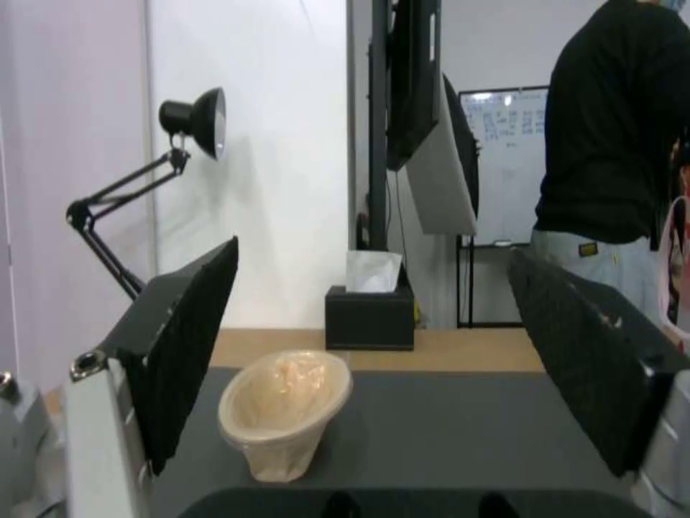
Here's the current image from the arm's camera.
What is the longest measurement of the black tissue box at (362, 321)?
19cm
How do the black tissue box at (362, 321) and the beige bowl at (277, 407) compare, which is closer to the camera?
The beige bowl
